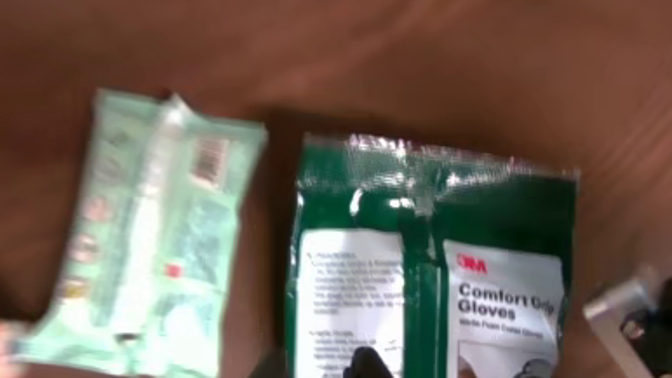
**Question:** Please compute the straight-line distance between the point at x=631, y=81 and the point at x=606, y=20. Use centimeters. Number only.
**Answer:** 4.7

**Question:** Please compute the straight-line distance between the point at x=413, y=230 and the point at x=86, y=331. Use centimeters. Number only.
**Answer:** 15.7

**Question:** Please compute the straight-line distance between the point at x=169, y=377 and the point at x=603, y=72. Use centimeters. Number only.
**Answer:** 33.3

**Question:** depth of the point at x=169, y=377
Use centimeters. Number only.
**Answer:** 25.3

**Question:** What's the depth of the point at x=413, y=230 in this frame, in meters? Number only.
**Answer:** 0.276

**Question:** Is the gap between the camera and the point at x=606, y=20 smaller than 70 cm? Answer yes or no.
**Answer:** Yes.

